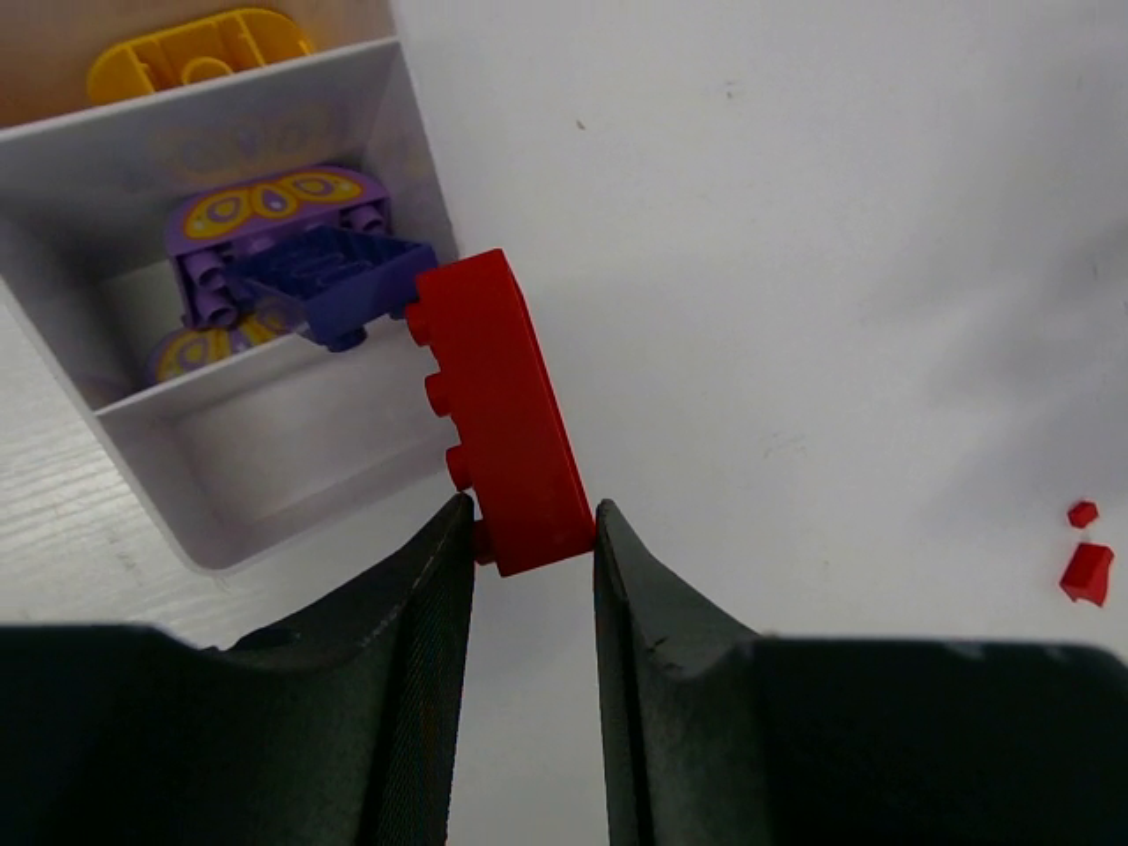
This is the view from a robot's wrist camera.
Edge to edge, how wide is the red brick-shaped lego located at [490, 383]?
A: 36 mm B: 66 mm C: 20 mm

C

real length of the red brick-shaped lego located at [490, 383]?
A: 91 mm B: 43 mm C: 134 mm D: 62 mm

D

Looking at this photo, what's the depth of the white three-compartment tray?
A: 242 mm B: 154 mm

A

